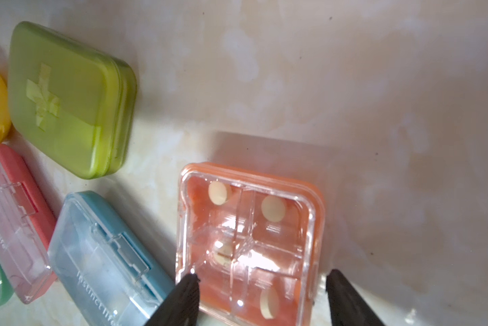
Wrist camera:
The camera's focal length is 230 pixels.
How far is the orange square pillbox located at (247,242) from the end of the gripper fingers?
approximately 19 millimeters
